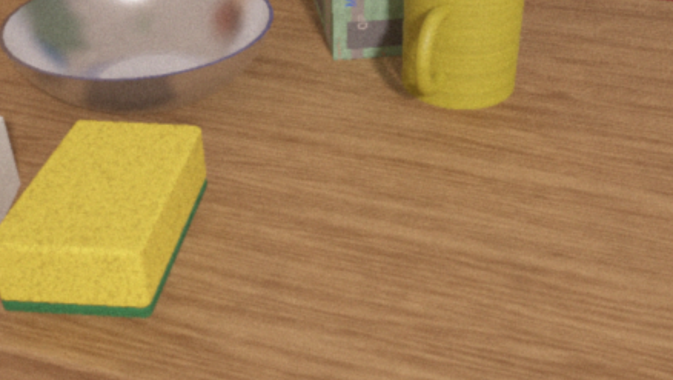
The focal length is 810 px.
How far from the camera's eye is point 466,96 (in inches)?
20.38

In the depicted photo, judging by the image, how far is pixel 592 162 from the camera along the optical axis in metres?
0.472

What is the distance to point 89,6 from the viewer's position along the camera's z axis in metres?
0.582

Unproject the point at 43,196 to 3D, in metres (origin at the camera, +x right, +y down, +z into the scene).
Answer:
(-0.134, 0.002, 0.390)

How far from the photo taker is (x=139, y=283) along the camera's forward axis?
36.7cm

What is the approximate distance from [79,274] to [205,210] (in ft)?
0.296

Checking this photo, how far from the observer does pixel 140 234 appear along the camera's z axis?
366 mm

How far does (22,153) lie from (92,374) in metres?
0.184

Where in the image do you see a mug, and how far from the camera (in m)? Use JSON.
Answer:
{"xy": [464, 25], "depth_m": 0.488}

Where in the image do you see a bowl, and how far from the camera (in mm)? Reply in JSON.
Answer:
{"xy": [137, 39], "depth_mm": 590}

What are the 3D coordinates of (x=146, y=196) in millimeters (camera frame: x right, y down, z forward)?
(-88, 2, 388)

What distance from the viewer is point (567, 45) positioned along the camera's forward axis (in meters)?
0.599

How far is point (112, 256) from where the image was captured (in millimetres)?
358

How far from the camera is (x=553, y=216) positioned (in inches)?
17.00
